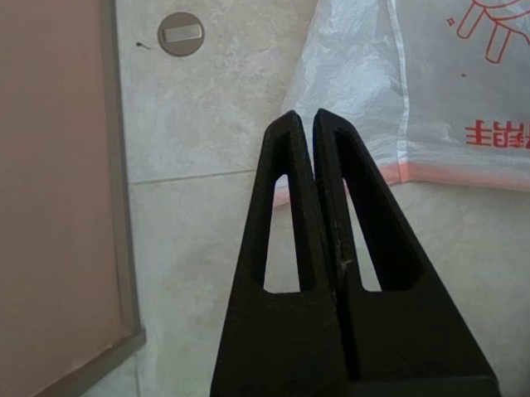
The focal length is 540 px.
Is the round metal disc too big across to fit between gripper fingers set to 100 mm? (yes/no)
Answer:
No
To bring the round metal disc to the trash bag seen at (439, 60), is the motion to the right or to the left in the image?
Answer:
Right
